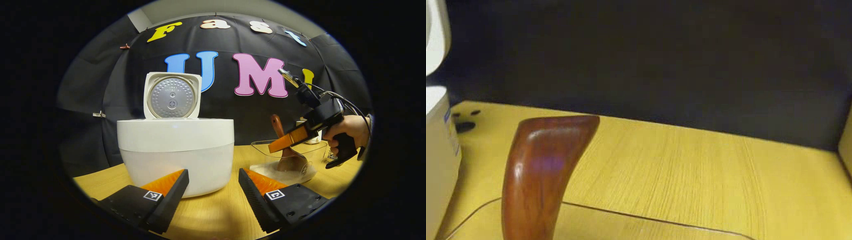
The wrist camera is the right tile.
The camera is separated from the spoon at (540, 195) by 7.5 cm.
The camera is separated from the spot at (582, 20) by 38.4 cm.
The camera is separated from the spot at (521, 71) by 45.8 cm.
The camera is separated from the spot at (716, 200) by 34.8 cm.
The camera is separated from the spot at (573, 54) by 42.9 cm.
